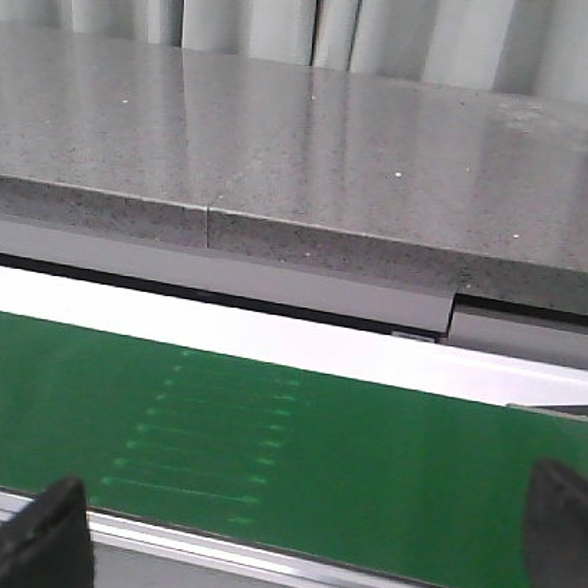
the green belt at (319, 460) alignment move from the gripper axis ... 6 mm to the right and 132 mm down.
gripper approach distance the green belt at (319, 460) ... 237 mm.
